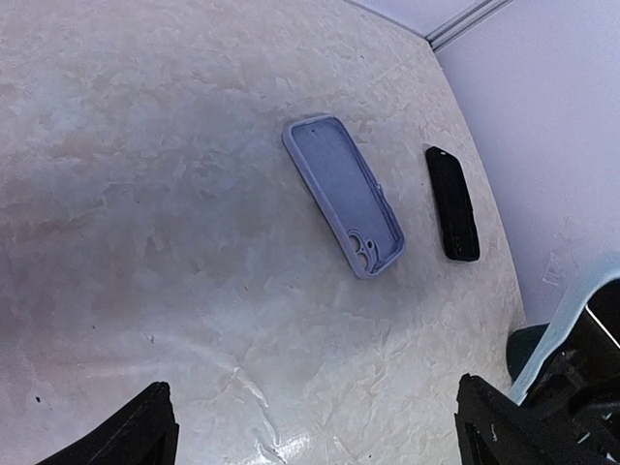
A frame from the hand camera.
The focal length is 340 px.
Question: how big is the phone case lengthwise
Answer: 15.5 cm, roughly.

